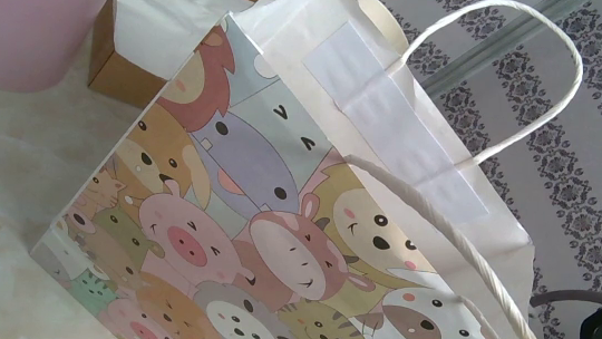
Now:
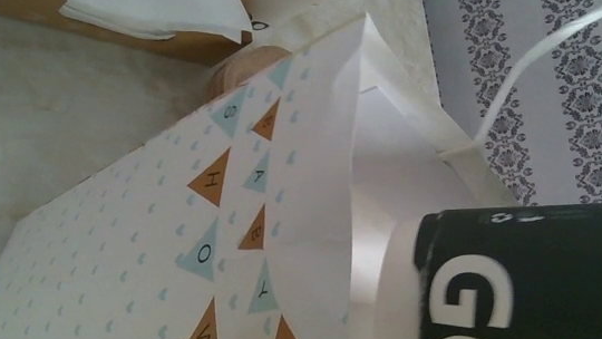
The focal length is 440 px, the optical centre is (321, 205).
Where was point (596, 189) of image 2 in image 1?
[595, 265]
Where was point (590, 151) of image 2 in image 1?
[582, 232]
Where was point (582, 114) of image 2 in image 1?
[568, 202]
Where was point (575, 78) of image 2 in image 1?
[556, 175]
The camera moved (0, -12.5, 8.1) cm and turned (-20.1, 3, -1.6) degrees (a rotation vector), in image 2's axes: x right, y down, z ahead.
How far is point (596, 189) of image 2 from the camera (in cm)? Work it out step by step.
In image 1: (595, 265)
Lens distortion: small
Corrected for the turn = (595, 265) rotated by (20.1, -3, 1.6) degrees = (567, 117)
Parallax in y = 117 - 189 = -72 px
Pixels from centre = 117 - 205 = -88 px
Depth = (focal length * move down - pixels from centre * move ahead) / parallax = (440 * (-12.5) - (-88) * 8.1) / (-72) = (-5500 - (-712.8)) / (-72) = -4787.2 / (-72) = 66.5 cm
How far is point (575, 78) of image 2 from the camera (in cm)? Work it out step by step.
In image 1: (556, 175)
Lens distortion: small
Corrected for the turn = (556, 175) rotated by (20.1, -3, 1.6) degrees = (549, 19)
Parallax in y = 19 - 78 = -59 px
Pixels from centre = 19 - 205 = -186 px
Depth = (focal length * move down - pixels from centre * move ahead) / parallax = (440 * (-12.5) - (-186) * 8.1) / (-59) = (-5500 - (-1506.6)) / (-59) = -3993.4 / (-59) = 67.7 cm
